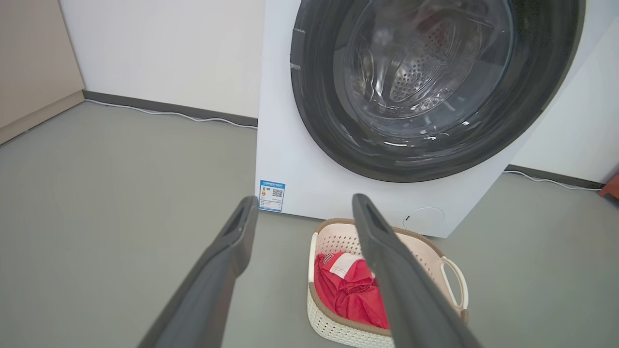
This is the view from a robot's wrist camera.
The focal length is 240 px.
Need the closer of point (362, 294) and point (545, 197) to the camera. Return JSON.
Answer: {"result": "point (362, 294)"}
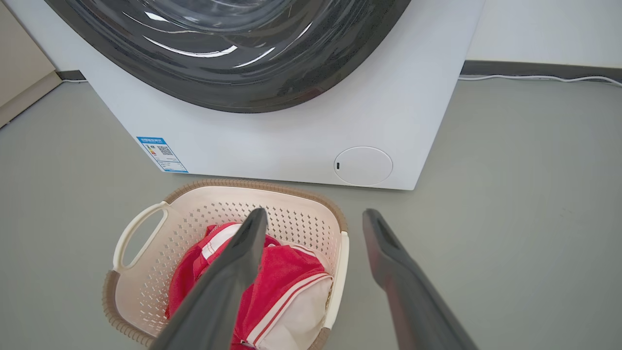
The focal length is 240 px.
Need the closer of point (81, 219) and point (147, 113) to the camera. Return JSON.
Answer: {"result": "point (147, 113)"}
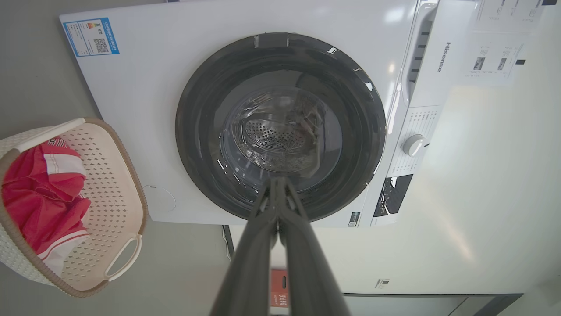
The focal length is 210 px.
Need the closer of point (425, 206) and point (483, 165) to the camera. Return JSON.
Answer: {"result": "point (483, 165)"}
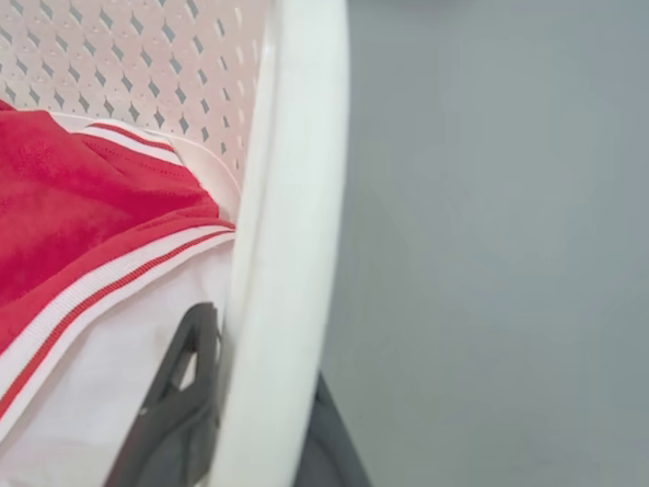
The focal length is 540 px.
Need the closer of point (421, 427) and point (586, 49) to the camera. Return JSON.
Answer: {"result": "point (421, 427)"}
